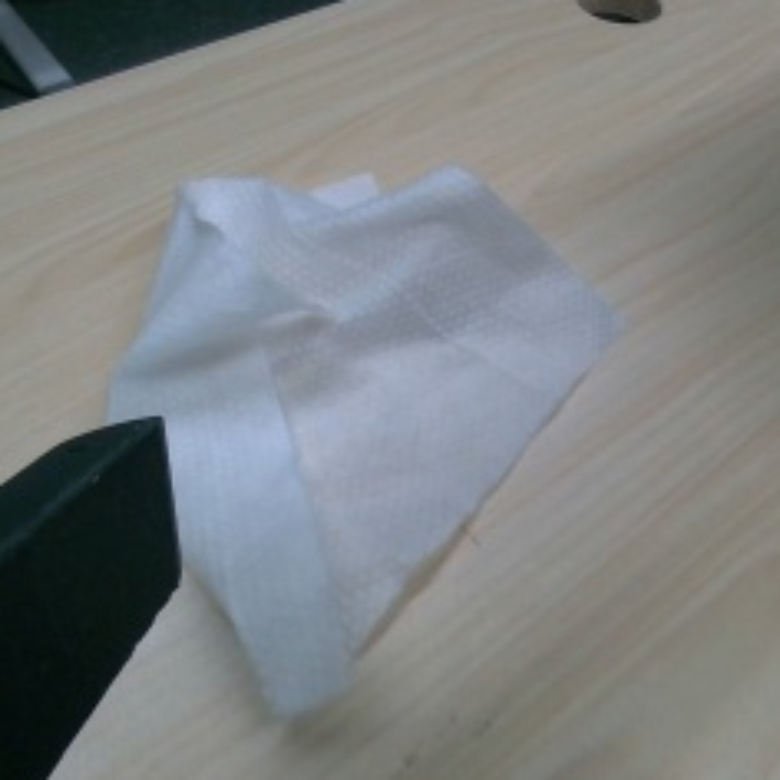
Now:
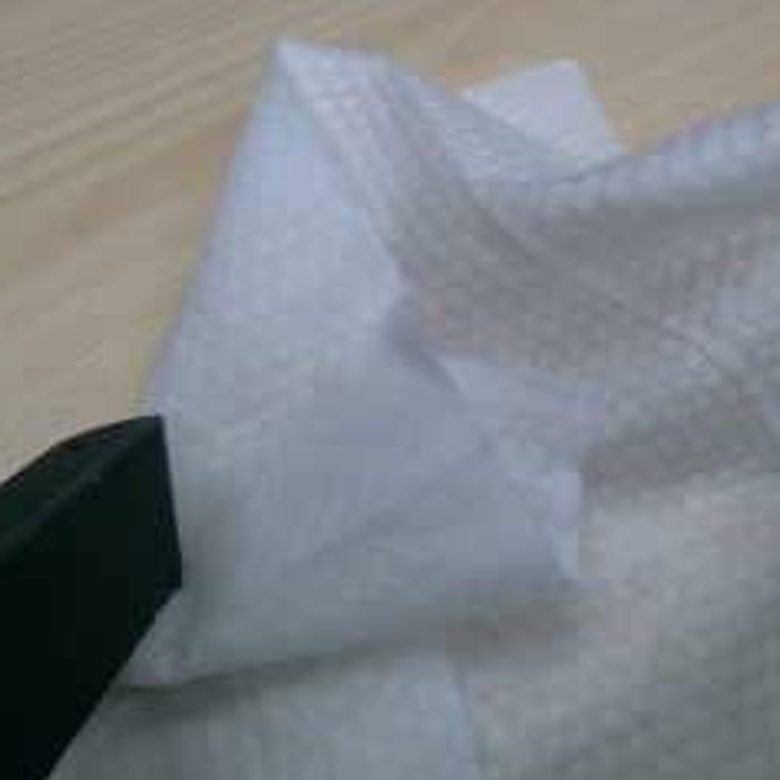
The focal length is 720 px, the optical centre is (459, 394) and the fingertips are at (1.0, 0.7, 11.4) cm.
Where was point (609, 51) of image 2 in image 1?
[384, 165]
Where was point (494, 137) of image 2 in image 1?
[310, 206]
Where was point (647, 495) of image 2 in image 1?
[368, 347]
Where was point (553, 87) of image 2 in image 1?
[358, 185]
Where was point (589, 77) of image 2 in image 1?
[376, 180]
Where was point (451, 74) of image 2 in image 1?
[302, 181]
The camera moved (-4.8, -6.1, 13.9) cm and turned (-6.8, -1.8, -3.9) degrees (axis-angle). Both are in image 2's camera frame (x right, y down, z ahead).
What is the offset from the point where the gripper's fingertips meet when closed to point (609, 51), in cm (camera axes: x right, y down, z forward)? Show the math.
Same point in image 1: (384, 165)
Lens distortion: small
With the camera's turn undone = (384, 165) rotated by (6.8, 1.8, 3.9) degrees = (423, 63)
Parallax in x = 423 - 609 = -186 px
Pixels from centre = 423 - 459 = -36 px
Depth = (focal length * move right - pixels from centre * move ahead) / parallax = (720 * (-4.8) - (-36) * 13.9) / (-186) = (-3456 - (-500.4)) / (-186) = -2955.6 / (-186) = 15.9 cm
Right of the camera = (x - centre x) * depth / focal length = (609 - 459) * 15.9 / 720 = 3.3 cm
Down from the camera = (y - centre y) * depth / focal length = (51 - 394) * 15.9 / 720 = -7.6 cm
Offset = (right, down, depth) - fingertips = (3.3, -7.6, 15.9) - (1.0, 0.7, 11.4) = (2.3, -8.3, 4.5) cm
Between the fingers? no
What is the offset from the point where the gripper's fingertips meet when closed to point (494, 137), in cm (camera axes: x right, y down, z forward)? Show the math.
Same point in image 1: (310, 206)
Lens distortion: small
With the camera's turn undone = (310, 206) rotated by (6.8, 1.8, 3.9) degrees = (344, 103)
Parallax in x = 344 - 494 = -150 px
Pixels from centre = 344 - 459 = -115 px
Depth = (focal length * move right - pixels from centre * move ahead) / parallax = (720 * (-4.8) - (-115) * 13.9) / (-150) = (-3456 - (-1598.5)) / (-150) = -1857.5 / (-150) = 12.4 cm
Right of the camera = (x - centre x) * depth / focal length = (494 - 459) * 12.4 / 720 = 0.6 cm
Down from the camera = (y - centre y) * depth / focal length = (137 - 394) * 12.4 / 720 = -4.4 cm
Offset = (right, down, depth) - fingertips = (0.6, -4.4, 12.4) - (1.0, 0.7, 11.4) = (-0.4, -5.1, 1.0) cm
Between the fingers? no
